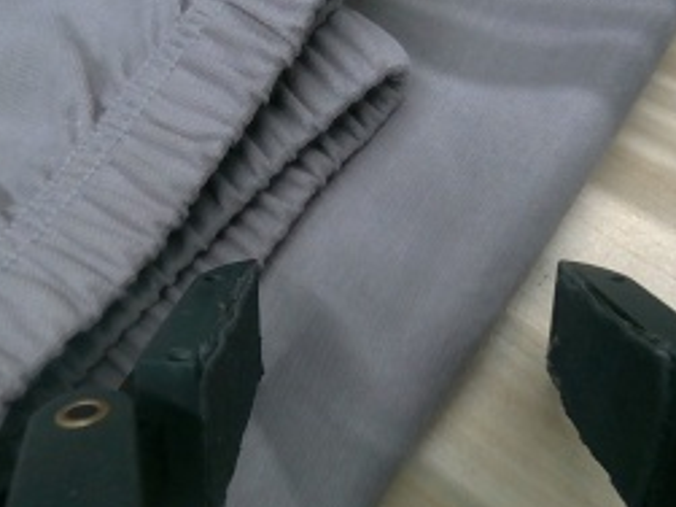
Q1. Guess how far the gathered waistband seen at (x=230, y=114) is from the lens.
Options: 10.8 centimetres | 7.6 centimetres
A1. 10.8 centimetres

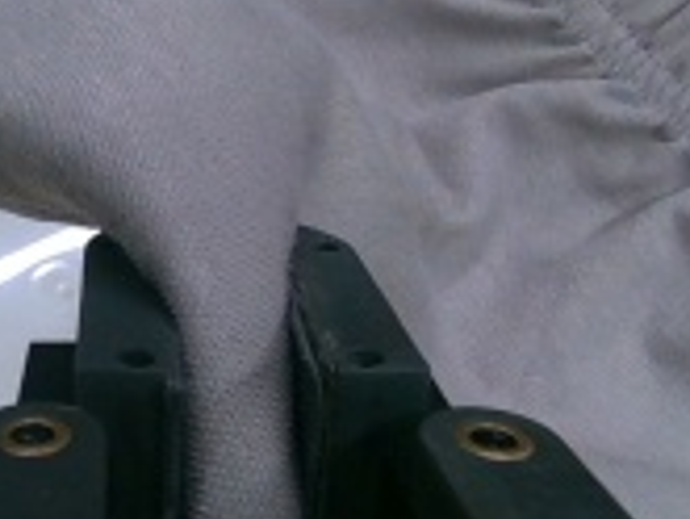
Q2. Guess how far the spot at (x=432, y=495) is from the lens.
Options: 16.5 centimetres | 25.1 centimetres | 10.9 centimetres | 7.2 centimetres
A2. 7.2 centimetres

